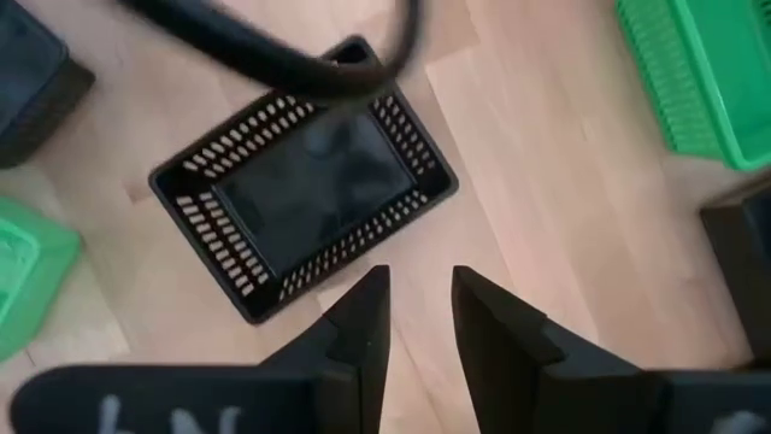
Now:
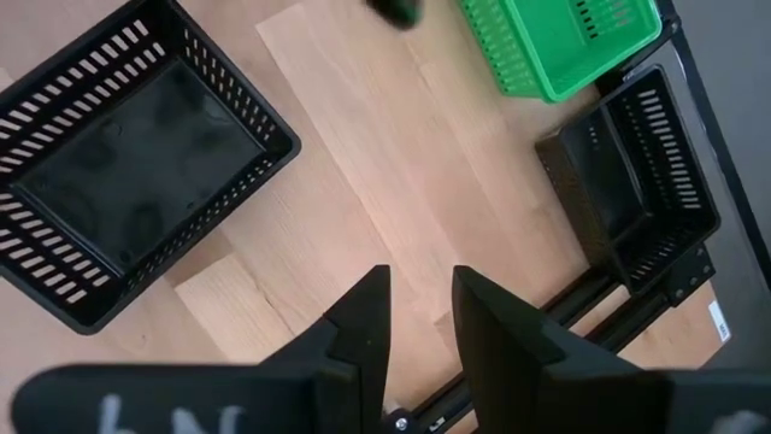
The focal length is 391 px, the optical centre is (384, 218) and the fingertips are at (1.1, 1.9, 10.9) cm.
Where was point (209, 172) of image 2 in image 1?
[362, 195]
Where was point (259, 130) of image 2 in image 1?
[415, 164]
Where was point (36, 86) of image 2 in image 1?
[252, 111]
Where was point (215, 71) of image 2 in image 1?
[388, 107]
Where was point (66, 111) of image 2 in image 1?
[264, 133]
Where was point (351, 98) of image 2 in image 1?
[504, 142]
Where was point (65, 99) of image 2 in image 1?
[266, 123]
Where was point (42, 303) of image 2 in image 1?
[226, 291]
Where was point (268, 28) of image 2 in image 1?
[436, 69]
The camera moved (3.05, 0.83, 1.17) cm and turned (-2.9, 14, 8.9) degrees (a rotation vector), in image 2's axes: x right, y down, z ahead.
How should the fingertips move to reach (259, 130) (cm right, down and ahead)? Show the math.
Match in image 1: (415, 164)
Lens distortion: small
With the camera's turn undone = (415, 164) rotated by (2.9, -14, -8.9) degrees = (308, 146)
Disparity in x = 308 - 259 = 49 px
Pixels from centre = 308 - 384 = -76 px
Depth = (focal length * move right - pixels from centre * move ahead) / disparity = (391 * 3.05 - (-76) * 1.17) / 49 = (1192.55 - (-88.92)) / 49 = 1281.47 / 49 = 26.2 cm
Right of the camera = (x - centre x) * depth / focal length = (259 - 384) * 26.2 / 391 = -8.4 cm
Down from the camera = (y - centre y) * depth / focal length = (130 - 218) * 26.2 / 391 = -5.9 cm
From the fingertips = (right, down, depth) - fingertips = (-8.4, -5.9, 26.2) - (1.1, 1.9, 10.9) = (-9.5, -7.8, 15.3) cm
Between the fingers? no
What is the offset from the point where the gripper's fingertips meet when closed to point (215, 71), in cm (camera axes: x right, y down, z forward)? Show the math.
Match in image 1: (388, 107)
Lens distortion: small
With the camera's turn undone = (388, 107) rotated by (2.9, -14, -8.9) degrees = (270, 90)
Disparity in x = 270 - 215 = 55 px
Pixels from centre = 270 - 384 = -114 px
Depth = (focal length * move right - pixels from centre * move ahead) / disparity = (391 * 3.05 - (-114) * 1.17) / 55 = (1192.55 - (-133.38)) / 55 = 1325.93 / 55 = 24.1 cm
Right of the camera = (x - centre x) * depth / focal length = (215 - 384) * 24.1 / 391 = -10.4 cm
Down from the camera = (y - centre y) * depth / focal length = (71 - 218) * 24.1 / 391 = -9.1 cm
From the fingertips = (right, down, depth) - fingertips = (-10.4, -9.1, 24.1) - (1.1, 1.9, 10.9) = (-11.5, -11.0, 13.2) cm
Between the fingers? no
